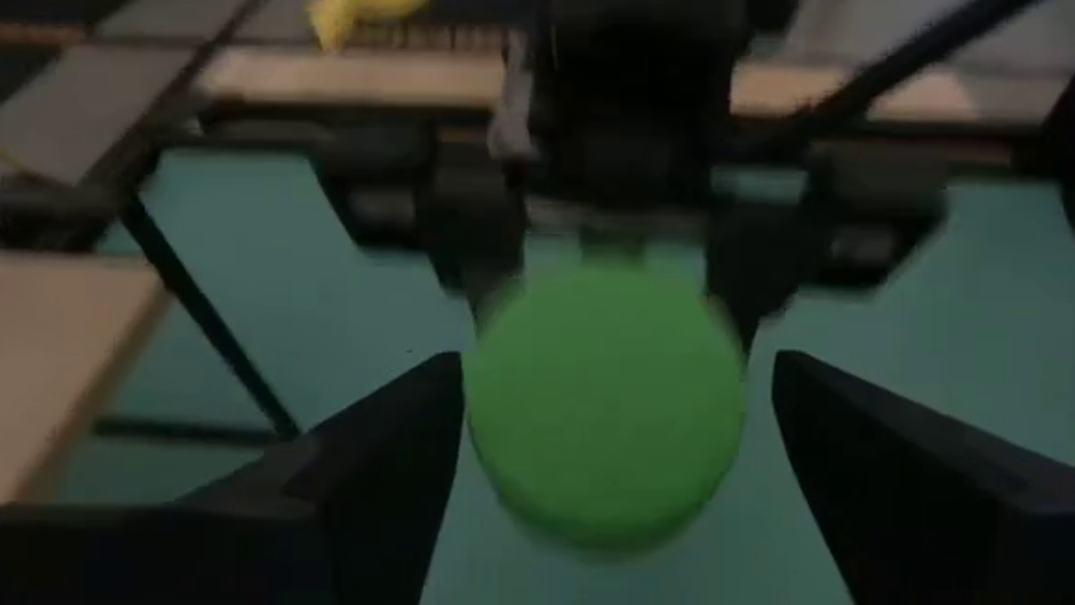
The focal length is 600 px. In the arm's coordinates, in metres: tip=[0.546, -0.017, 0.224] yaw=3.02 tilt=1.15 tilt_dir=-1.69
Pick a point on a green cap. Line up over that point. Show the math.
Green cap: pixel (606, 399)
Where the gripper would land: (621, 381)
Error right in the picture ≈ -0.004 m
Error up in the picture ≈ -0.013 m
Picture right, in the arm's axes = (cos(yaw), sin(yaw)) = (cos(3.02), sin(3.02)) = (-0.993, 0.121)
Picture up, in the arm's axes = (-sin(yaw), cos(yaw)) = (-0.121, -0.993)
Move = error right * picture right + error up * picture up = -0.004 * (-0.993, 0.121) + (-0.013) * (-0.121, -0.993) = (0.006, 0.012) m
Target = tip + move = (0.546, -0.017) + (0.006, 0.012) = (0.552, -0.005) m
Distance to move = sqrt(0.006^2 + 0.012^2) = 0.013 m
Lined up before moving (within 0.02 m)? 0.013 < 0.02, so yes
